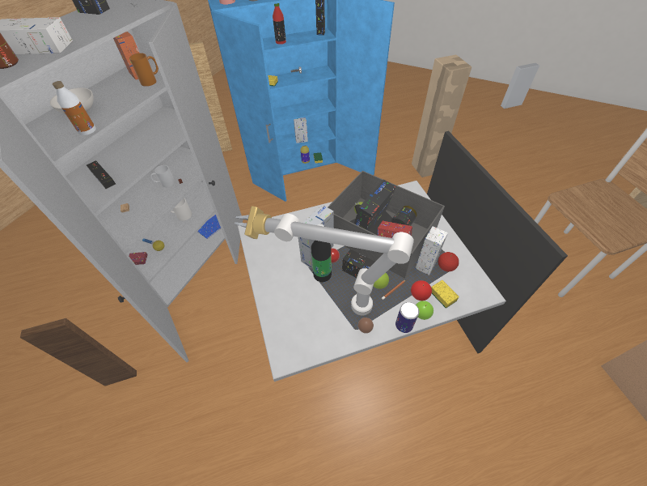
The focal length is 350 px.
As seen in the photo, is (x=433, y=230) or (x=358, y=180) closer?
(x=433, y=230)

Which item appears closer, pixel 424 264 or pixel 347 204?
pixel 424 264

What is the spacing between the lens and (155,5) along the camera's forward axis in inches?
55.92

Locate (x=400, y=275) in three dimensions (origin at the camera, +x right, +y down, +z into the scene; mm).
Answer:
(319, 135, 1433)

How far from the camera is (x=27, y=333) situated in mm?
1311

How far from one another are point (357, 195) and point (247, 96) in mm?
969

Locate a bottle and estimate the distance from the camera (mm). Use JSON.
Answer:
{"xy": [321, 260], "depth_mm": 1305}

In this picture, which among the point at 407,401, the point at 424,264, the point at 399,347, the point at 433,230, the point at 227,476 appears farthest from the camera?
the point at 399,347

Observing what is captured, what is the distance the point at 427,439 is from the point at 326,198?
1.66 m

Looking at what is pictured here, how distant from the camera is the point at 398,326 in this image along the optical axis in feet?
4.18

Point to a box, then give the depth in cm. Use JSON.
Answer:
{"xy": [374, 205], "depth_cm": 140.5}

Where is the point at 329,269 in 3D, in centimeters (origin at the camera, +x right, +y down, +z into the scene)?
(2.4, 10.5, 137.9)

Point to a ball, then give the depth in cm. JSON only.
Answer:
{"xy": [365, 325], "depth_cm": 124.7}

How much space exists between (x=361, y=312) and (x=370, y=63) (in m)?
1.57

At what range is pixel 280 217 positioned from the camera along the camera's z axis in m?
1.66

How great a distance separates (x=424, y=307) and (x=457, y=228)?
62.0cm

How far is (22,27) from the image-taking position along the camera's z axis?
111.0cm

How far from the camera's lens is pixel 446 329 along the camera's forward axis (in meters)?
1.94

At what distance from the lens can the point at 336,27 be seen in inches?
81.47

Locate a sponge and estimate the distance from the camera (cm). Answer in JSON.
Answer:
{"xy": [444, 294], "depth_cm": 133.9}

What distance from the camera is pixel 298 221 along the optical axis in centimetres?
113.4
